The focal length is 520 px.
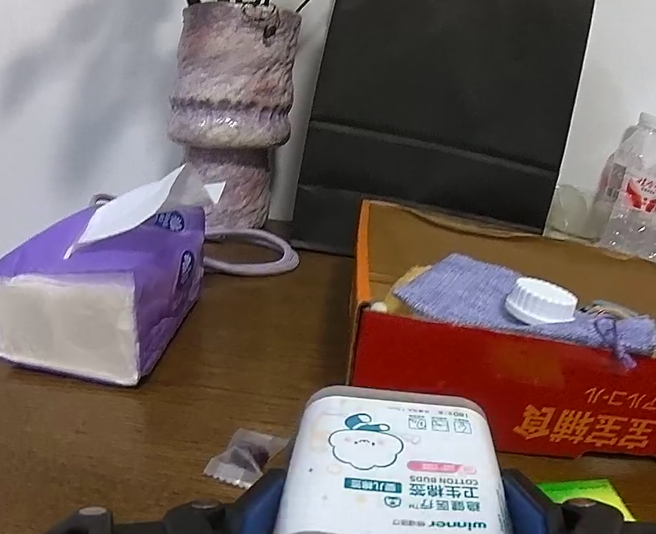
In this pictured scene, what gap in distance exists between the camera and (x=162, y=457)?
0.22m

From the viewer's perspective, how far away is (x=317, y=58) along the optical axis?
1.892ft

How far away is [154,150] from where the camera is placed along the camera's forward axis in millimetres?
638

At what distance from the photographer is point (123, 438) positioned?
230 mm

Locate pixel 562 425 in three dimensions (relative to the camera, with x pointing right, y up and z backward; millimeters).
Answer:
(121, -80, -238)

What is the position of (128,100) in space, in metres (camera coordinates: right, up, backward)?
(-0.263, 0.224, -0.621)

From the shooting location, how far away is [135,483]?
0.20 m

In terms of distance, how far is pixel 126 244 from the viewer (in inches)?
10.52

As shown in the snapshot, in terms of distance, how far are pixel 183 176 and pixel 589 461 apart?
0.29 metres

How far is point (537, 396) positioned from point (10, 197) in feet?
2.47

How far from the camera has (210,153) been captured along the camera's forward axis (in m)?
0.52

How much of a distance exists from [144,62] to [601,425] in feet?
2.09

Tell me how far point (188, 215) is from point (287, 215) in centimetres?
28.8

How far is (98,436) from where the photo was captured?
0.23 metres

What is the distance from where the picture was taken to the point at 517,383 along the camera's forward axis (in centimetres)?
22.9

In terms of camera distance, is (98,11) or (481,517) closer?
(481,517)

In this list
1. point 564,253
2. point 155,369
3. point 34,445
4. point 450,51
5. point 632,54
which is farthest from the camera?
point 632,54

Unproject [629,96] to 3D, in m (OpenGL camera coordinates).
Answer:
(0.373, 0.236, -0.558)

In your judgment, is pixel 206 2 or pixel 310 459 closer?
pixel 310 459

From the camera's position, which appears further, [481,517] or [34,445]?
[34,445]

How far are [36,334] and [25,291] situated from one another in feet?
0.09

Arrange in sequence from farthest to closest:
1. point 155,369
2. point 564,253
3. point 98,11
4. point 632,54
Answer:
point 98,11 → point 632,54 → point 564,253 → point 155,369

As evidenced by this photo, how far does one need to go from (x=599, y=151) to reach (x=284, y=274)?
0.43 metres
